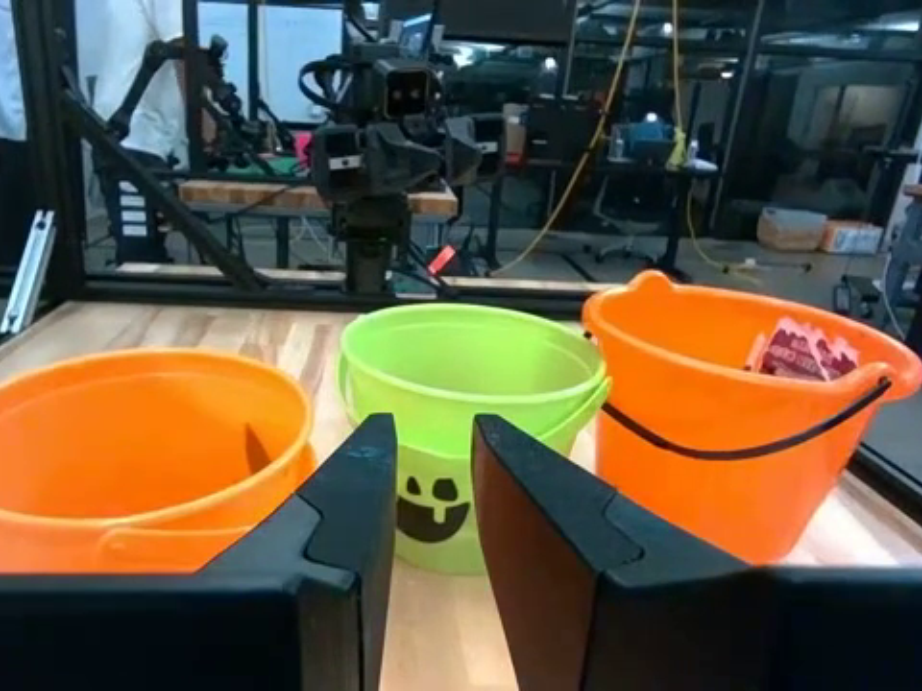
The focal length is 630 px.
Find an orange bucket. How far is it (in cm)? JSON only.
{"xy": [727, 440], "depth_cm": 30.0}
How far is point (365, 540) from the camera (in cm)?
6.4
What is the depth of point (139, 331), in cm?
66.4
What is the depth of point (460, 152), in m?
0.55
